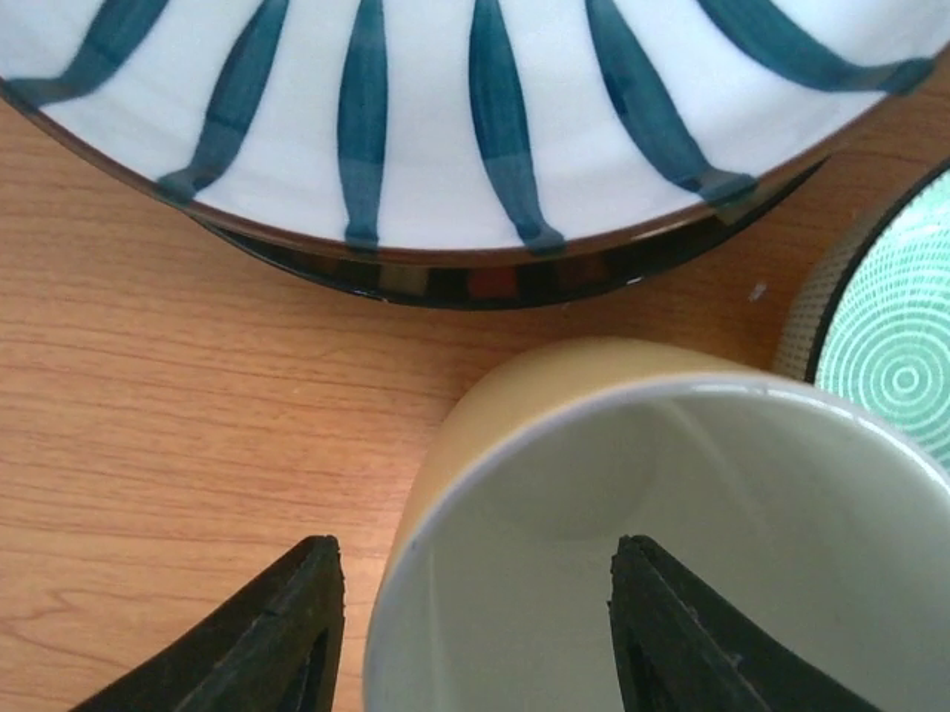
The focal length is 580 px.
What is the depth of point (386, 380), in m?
0.17
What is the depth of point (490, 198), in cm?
9.3
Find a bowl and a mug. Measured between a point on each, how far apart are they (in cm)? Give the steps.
Bowl: at (413, 132), depth ≈ 9.5 cm
Mug: at (803, 508), depth ≈ 10.1 cm
Offset across the image ≈ 9.3 cm
Depth offset = 10.1 - 9.5 = 0.6 cm
Distance = √(offset across the image² + depth offset²) = √(9.3² + 0.6²) = 9.3 cm
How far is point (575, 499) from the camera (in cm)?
16.6
